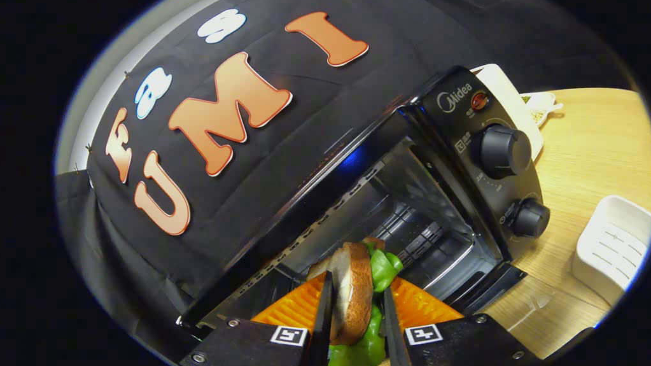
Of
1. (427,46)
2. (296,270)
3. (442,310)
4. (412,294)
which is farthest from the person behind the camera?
(427,46)

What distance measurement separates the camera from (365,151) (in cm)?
8.8

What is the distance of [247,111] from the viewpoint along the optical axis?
0.52 metres

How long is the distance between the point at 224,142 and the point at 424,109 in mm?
572

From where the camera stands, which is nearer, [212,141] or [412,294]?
[412,294]

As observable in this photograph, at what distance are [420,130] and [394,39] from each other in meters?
0.68

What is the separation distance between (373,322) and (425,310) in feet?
0.10

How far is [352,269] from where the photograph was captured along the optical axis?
0.10m

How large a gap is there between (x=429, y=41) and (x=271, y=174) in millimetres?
727

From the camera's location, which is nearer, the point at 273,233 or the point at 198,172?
the point at 273,233

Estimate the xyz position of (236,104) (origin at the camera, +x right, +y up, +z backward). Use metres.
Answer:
(-0.261, 0.253, -0.517)

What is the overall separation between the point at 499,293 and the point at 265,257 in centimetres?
17.5

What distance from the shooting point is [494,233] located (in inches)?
3.90

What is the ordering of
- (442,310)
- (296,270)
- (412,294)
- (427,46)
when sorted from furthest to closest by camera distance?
(427,46) → (296,270) → (412,294) → (442,310)

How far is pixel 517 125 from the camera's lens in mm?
143

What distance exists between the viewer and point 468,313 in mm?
105

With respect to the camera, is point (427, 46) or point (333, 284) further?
point (427, 46)

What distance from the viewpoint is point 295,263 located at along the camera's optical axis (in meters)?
0.29

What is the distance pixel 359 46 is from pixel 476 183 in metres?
0.63

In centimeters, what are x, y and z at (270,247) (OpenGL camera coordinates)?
(-2.8, -3.5, -9.4)

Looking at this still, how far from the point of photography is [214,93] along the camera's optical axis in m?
0.51

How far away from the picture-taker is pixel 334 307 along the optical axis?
0.10m

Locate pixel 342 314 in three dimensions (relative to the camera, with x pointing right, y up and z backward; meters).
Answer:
(0.006, -0.077, -0.086)
